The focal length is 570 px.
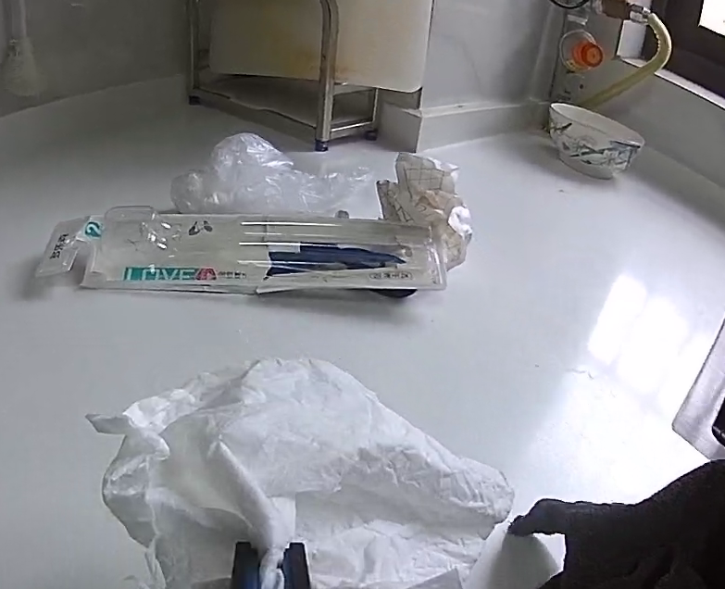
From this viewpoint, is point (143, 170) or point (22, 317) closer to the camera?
point (22, 317)

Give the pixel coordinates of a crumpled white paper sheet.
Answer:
(323, 463)

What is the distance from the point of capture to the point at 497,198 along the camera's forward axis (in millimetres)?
494

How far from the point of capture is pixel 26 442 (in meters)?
0.206

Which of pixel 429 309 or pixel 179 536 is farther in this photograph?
pixel 429 309

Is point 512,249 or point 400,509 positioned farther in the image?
point 512,249

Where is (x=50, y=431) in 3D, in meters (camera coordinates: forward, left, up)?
(0.214, 0.135, -0.055)

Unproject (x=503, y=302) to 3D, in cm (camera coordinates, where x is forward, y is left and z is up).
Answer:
(35.1, -8.9, -0.3)

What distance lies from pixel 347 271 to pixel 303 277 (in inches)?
0.99

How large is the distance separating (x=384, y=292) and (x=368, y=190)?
114mm

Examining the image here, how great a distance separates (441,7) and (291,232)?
1.055 feet

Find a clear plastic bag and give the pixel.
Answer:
(251, 181)

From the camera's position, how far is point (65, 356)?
254 millimetres

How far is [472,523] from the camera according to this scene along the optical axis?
5.55 inches

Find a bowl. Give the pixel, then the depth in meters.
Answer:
[593, 140], 0.576 meters

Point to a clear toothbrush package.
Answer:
(260, 254)

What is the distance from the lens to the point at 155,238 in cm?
32.1

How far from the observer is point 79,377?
0.243m

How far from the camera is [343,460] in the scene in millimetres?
128

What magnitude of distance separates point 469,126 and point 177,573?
1.931ft

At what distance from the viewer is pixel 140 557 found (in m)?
0.173

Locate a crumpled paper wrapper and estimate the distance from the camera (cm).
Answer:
(431,203), 33.1 cm

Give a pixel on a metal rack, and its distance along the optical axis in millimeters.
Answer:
(269, 44), 524 millimeters
